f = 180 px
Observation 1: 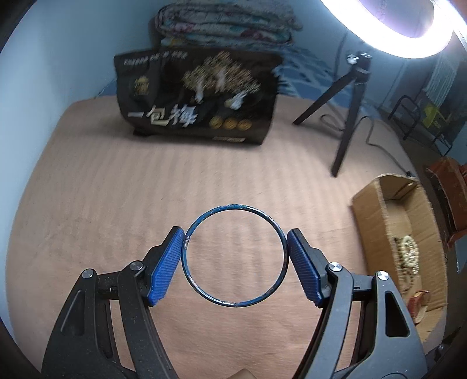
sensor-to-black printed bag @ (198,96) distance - 217 millimetres.
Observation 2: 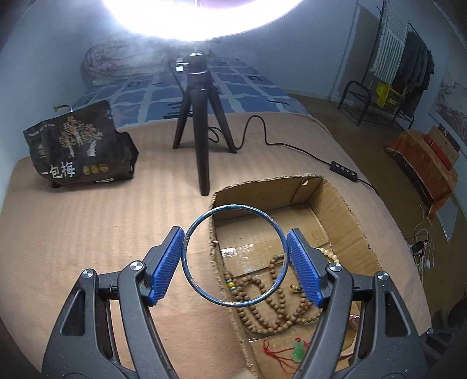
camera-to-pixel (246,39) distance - 1128 millimetres.
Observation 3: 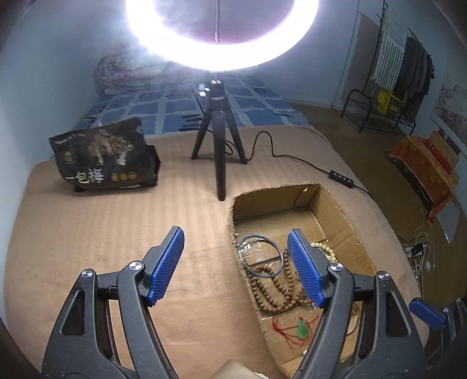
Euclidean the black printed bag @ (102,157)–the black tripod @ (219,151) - 222 millimetres.
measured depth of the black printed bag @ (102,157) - 266 millimetres.
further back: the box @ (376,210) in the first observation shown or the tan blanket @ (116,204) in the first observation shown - The tan blanket.
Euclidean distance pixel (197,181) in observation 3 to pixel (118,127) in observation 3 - 185 millimetres.
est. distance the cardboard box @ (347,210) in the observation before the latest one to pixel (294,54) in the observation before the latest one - 1695 millimetres.
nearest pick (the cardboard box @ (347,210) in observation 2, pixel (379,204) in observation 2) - The cardboard box @ (347,210) in observation 2.
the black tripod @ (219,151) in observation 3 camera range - 300 millimetres.
